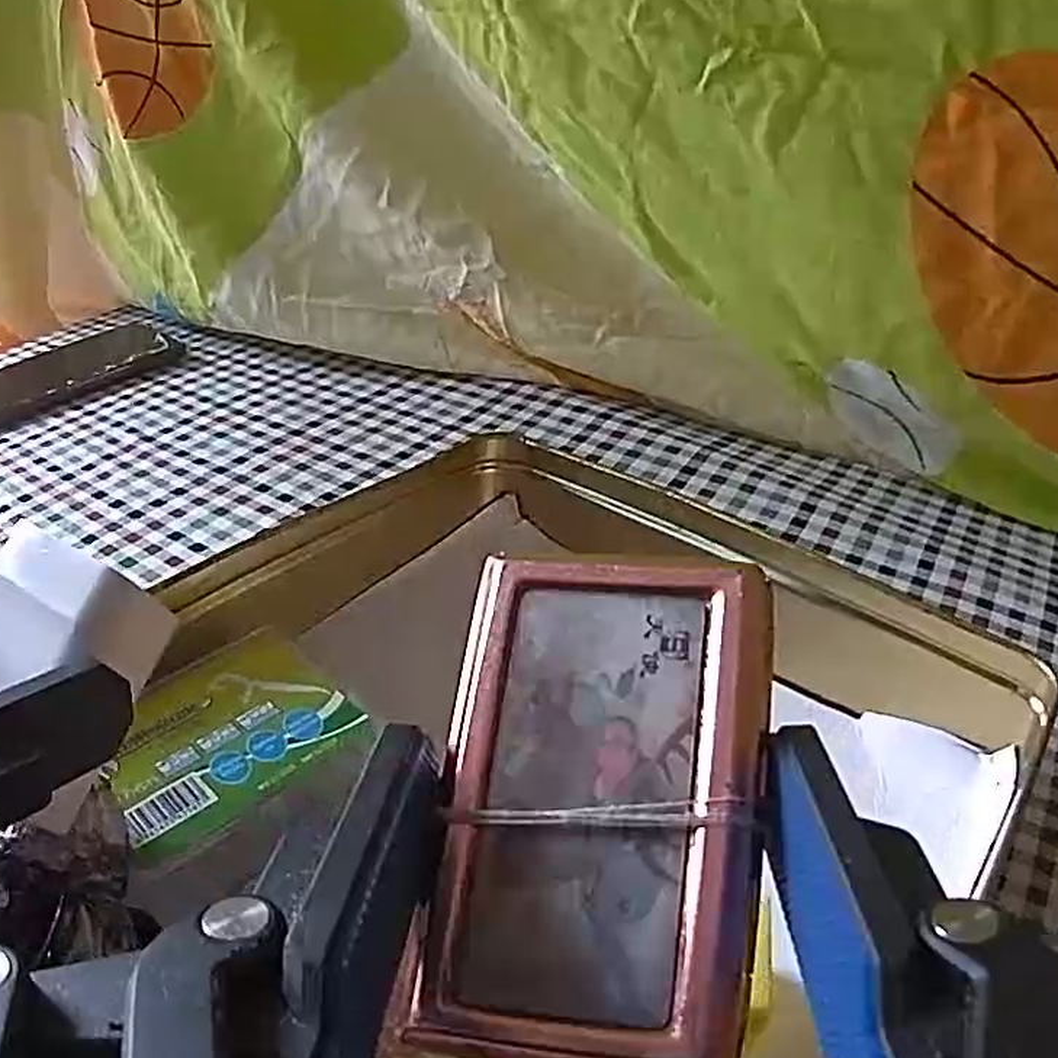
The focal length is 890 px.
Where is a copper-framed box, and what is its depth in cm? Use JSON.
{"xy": [698, 1041], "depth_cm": 9.1}
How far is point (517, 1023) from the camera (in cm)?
9.6
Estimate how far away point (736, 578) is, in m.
0.124
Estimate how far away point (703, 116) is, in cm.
33.5
